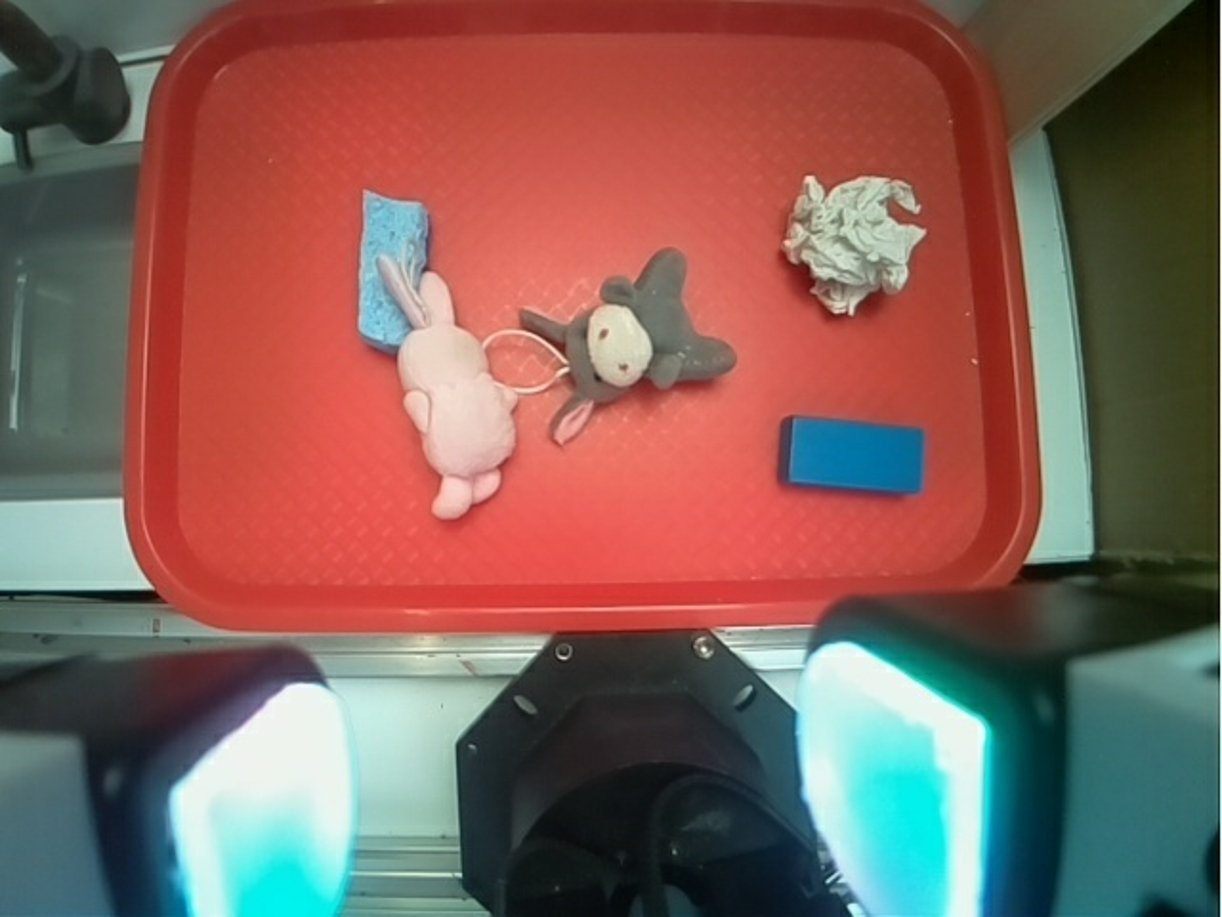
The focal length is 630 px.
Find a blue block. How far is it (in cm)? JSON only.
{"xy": [852, 453], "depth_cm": 27.9}
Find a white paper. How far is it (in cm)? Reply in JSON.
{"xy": [852, 237], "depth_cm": 25.9}
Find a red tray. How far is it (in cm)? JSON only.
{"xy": [249, 554], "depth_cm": 28.3}
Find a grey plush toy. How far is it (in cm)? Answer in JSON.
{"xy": [629, 346], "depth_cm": 25.4}
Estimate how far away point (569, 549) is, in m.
0.29
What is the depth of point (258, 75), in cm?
29.5
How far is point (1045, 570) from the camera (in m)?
0.30
